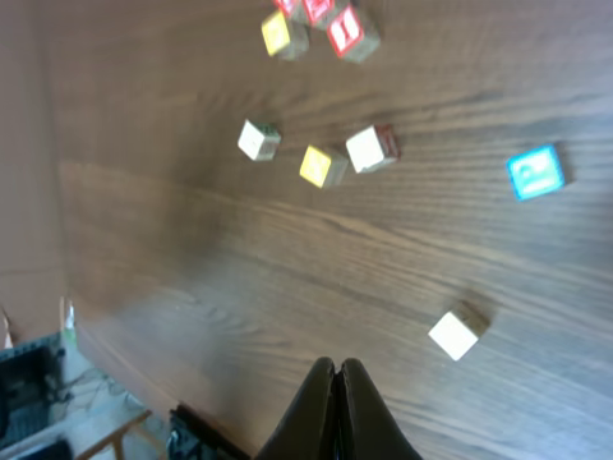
[INFO] more remote of the spot at pixel x=175, y=398 and the spot at pixel x=422, y=362: the spot at pixel x=175, y=398
[INFO] camera proximity the spot at pixel x=551, y=277 vs the spot at pixel x=197, y=148: the spot at pixel x=551, y=277
[INFO] estimated depth of the spot at pixel x=542, y=222: 294 mm
[INFO] nearer the camera, the spot at pixel x=294, y=122 or the spot at pixel x=454, y=139: the spot at pixel x=454, y=139
[INFO] real distance the spot at pixel x=454, y=139 to the spot at pixel x=175, y=398: 601 mm
